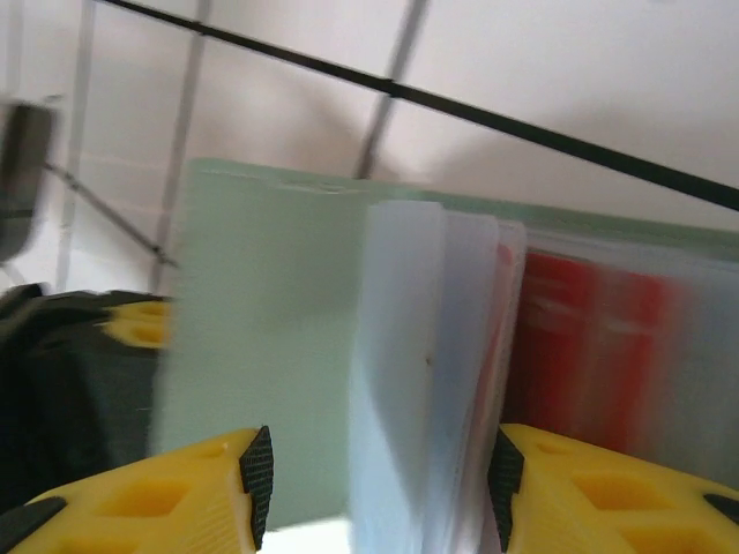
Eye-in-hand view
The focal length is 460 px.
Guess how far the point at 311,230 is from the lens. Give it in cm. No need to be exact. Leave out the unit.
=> 11
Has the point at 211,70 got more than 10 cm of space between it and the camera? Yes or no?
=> Yes
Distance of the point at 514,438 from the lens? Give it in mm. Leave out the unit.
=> 81
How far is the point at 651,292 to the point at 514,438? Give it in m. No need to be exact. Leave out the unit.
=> 0.05
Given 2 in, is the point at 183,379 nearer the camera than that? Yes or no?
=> No
